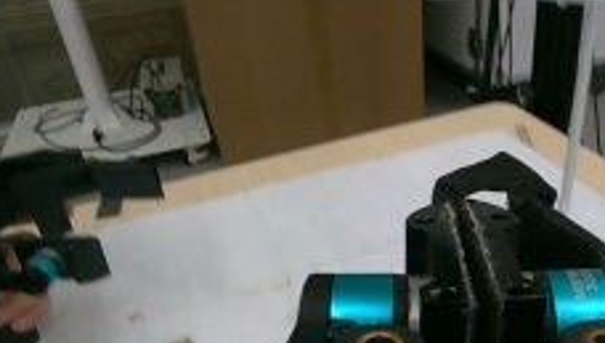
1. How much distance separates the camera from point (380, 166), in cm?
54.0 cm
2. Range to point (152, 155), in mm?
2206 mm
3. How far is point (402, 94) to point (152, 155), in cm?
92.8 cm
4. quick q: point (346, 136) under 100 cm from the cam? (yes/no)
no
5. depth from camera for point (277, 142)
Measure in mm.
2084 mm
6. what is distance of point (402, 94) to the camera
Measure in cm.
212.3 cm
